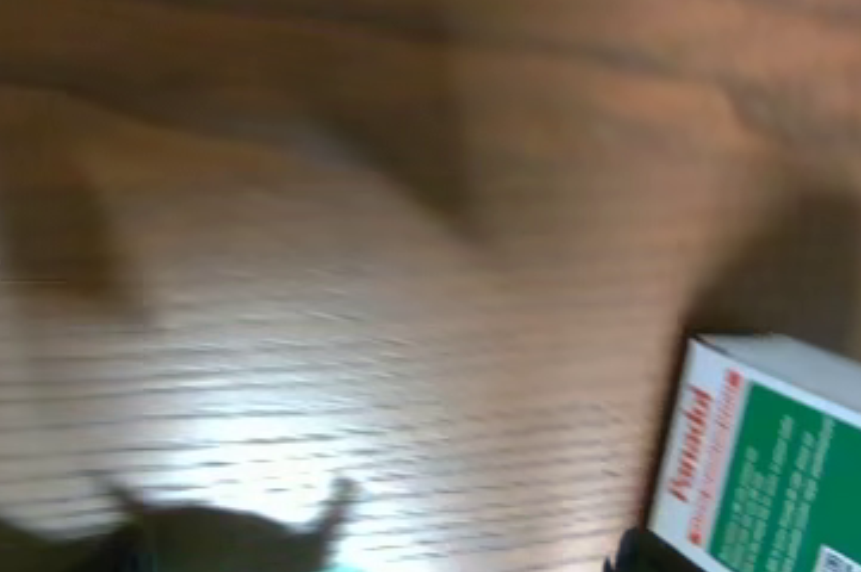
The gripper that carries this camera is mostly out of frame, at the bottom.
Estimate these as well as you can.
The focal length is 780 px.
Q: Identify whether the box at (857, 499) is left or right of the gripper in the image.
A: Right!
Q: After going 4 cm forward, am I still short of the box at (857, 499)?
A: nope
